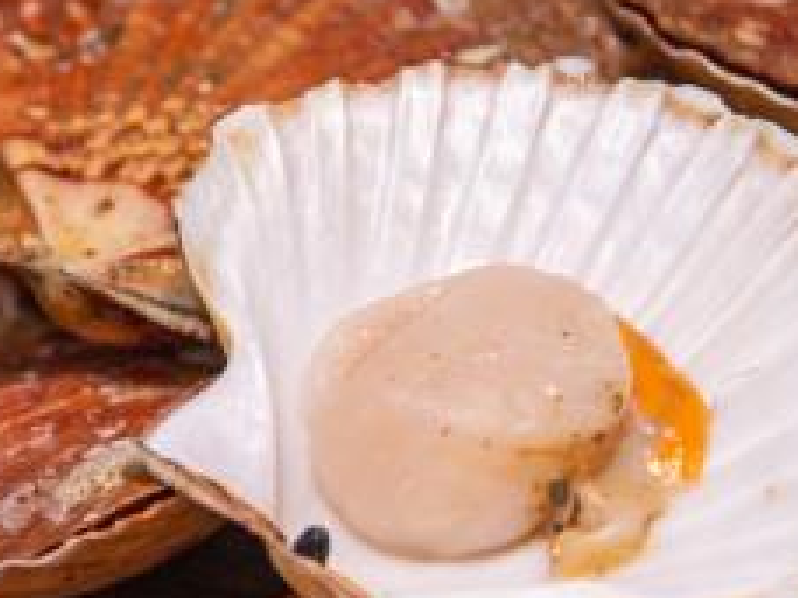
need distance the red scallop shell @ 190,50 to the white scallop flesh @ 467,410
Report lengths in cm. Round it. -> about 11 cm
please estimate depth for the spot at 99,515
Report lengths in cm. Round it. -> about 53 cm
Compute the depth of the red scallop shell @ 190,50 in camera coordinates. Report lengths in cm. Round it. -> about 60 cm
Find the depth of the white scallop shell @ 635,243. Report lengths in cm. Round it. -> about 56 cm
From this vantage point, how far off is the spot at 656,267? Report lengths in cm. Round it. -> about 56 cm
